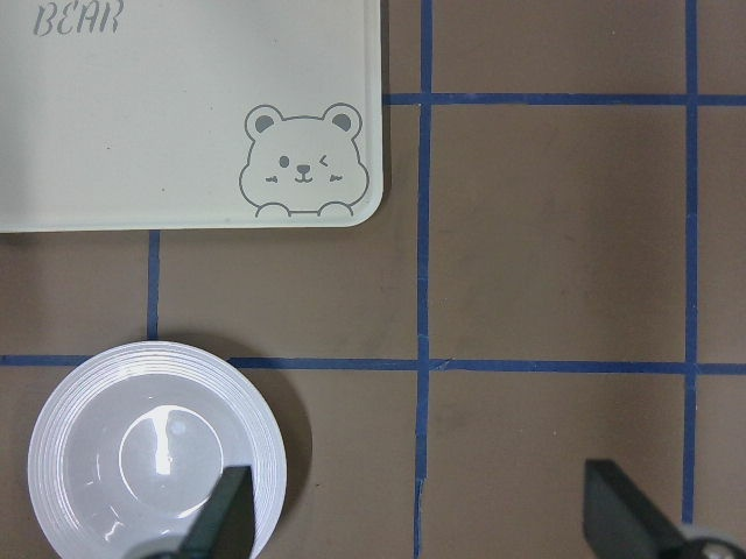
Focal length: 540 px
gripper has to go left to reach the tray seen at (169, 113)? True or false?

true

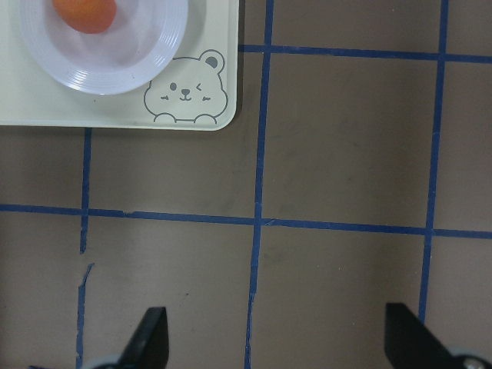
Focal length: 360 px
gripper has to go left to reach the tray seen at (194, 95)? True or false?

true

